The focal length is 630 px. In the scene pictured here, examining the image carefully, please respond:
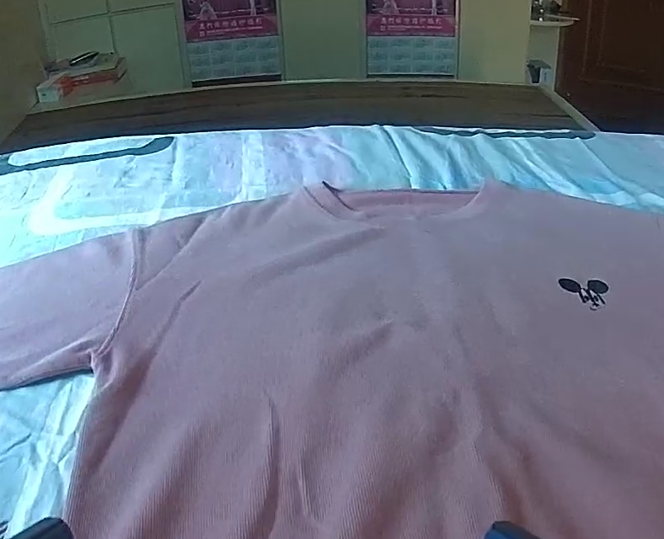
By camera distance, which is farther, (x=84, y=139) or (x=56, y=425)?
(x=84, y=139)

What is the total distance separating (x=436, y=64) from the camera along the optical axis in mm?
2665

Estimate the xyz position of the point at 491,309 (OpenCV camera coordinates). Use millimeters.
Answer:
(122, 28, 468)

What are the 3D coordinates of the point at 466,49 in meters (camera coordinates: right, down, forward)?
(0.601, -0.995, 2.644)

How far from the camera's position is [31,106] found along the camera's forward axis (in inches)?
85.93

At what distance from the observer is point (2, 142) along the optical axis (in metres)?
1.897

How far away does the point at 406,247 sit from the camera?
1.775 feet

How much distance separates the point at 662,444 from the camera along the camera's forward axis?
35.1 cm

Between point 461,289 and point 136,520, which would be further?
point 461,289

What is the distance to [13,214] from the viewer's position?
631 mm

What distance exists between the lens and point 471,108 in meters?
1.934

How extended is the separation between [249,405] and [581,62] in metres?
3.349

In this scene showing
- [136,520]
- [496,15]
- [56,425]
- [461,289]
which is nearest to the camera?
[136,520]

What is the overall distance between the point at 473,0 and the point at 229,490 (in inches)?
104.34

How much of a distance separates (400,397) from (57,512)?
22.2 centimetres

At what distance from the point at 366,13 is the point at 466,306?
233.9cm

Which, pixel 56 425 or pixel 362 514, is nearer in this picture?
pixel 362 514

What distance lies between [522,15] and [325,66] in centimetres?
91.7

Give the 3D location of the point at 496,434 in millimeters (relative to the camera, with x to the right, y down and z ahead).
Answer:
(100, 96, 358)

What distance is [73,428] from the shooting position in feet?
1.229

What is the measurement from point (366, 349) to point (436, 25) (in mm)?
2466

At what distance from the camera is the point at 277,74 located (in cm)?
262.6

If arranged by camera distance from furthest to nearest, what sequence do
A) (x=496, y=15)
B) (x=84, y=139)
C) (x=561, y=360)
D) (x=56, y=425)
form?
(x=496, y=15)
(x=84, y=139)
(x=561, y=360)
(x=56, y=425)
